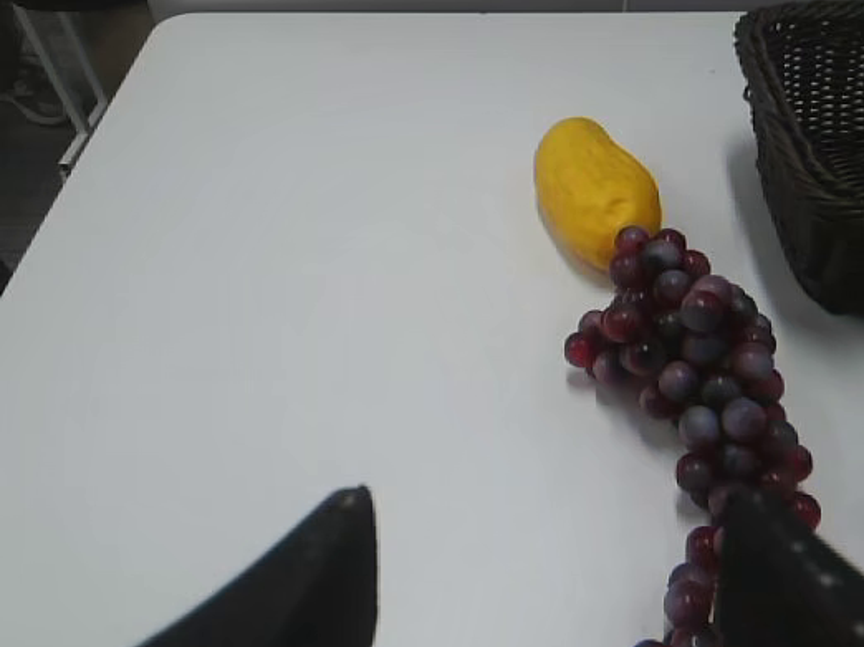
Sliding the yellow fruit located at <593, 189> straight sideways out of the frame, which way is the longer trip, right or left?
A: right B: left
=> B
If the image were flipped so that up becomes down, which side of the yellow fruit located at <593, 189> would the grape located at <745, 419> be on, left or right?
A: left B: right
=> B
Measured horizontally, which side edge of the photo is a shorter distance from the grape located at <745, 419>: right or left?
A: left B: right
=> B
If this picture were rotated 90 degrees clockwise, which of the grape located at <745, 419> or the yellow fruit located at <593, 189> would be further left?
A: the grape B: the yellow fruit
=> A
